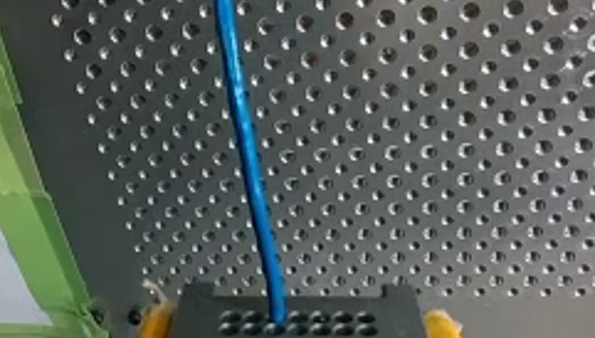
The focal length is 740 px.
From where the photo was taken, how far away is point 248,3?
378mm

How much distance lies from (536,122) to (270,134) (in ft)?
0.472

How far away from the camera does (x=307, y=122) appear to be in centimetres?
41.3

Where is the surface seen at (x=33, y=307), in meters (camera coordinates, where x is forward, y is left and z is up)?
(0.544, 0.196, -0.102)

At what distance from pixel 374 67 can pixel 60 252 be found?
0.831 feet

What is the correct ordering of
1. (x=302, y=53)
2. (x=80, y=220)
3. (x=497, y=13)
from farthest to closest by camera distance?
(x=80, y=220) → (x=302, y=53) → (x=497, y=13)

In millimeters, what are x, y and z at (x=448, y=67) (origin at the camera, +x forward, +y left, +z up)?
(388, -77, 52)

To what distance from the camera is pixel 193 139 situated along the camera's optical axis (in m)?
0.430

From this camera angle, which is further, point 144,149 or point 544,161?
point 144,149

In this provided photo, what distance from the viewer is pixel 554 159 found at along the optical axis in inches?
16.07

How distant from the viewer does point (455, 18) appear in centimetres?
36.9

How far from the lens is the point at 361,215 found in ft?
1.472

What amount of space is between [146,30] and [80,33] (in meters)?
0.038

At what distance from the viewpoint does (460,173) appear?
421 millimetres

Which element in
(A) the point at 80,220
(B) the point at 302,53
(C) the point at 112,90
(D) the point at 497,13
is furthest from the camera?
(A) the point at 80,220

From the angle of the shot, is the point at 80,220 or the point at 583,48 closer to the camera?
the point at 583,48

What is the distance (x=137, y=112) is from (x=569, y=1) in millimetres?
232

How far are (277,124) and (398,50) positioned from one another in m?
0.081

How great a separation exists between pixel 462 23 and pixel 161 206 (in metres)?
0.212

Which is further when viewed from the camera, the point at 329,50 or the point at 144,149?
the point at 144,149

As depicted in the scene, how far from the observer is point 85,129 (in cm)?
43.7

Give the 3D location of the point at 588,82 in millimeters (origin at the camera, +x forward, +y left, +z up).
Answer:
(382, -147, 43)

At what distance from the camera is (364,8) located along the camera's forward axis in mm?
372
